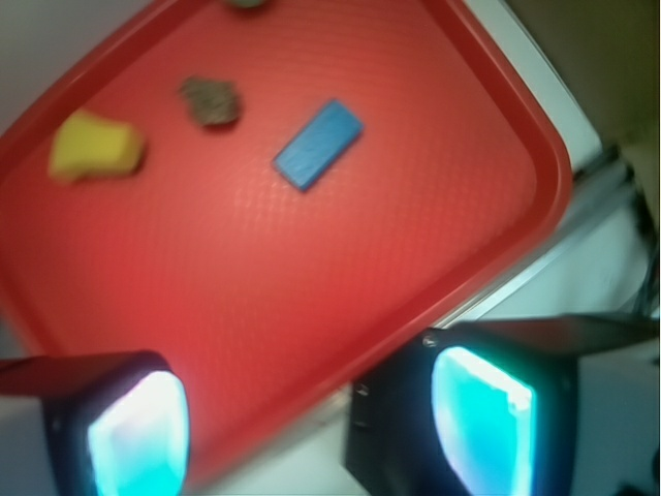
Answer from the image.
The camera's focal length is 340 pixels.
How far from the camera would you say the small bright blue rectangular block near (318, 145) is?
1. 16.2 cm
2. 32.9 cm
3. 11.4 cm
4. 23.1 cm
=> 4
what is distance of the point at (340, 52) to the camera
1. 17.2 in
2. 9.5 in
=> 2
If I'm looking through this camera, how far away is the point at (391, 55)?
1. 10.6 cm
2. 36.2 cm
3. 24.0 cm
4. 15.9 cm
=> 3
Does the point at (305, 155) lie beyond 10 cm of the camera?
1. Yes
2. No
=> 1
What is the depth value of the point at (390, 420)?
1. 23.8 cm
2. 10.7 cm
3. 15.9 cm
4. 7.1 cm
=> 1
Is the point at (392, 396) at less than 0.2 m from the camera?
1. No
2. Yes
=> 1
